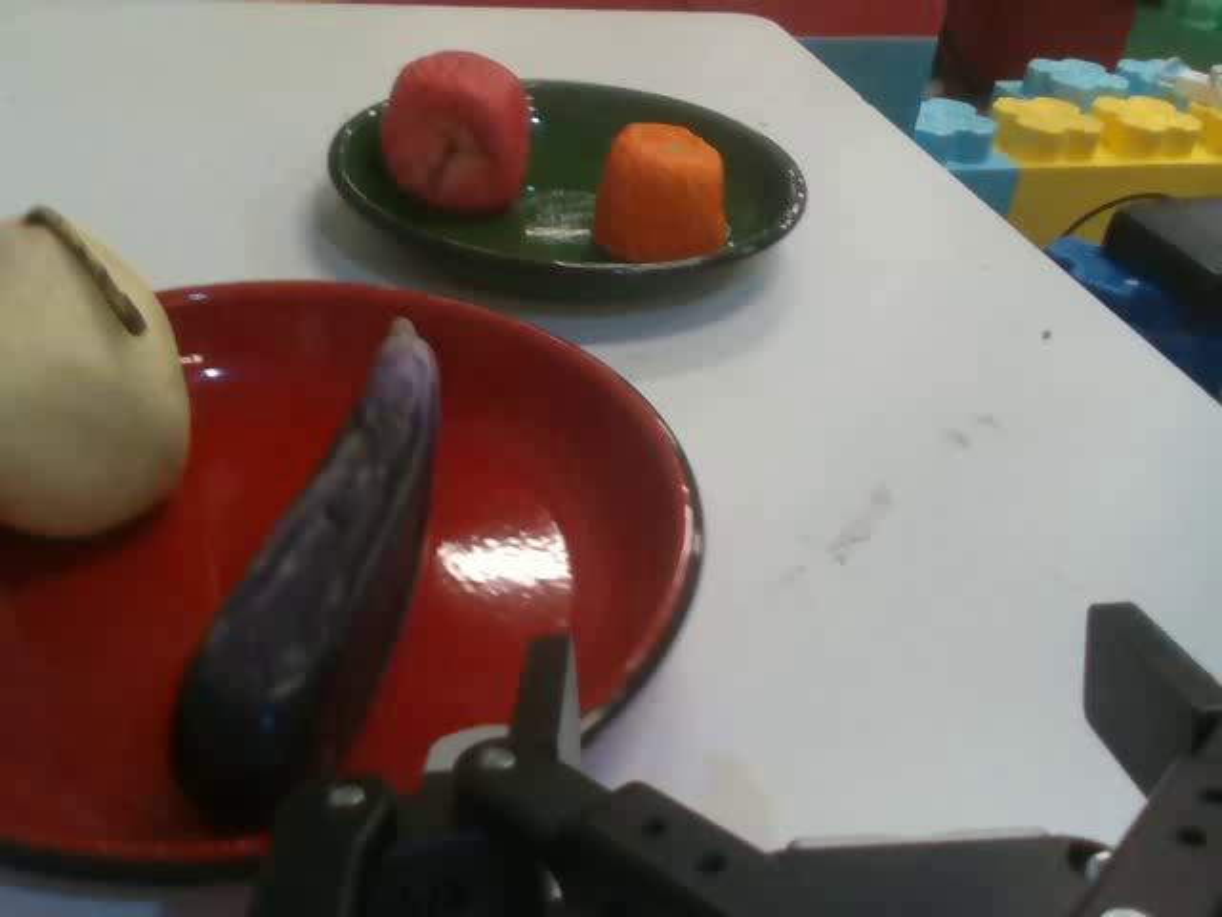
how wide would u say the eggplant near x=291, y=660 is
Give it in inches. 1.7 in
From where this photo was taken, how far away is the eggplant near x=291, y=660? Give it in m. 0.265 m
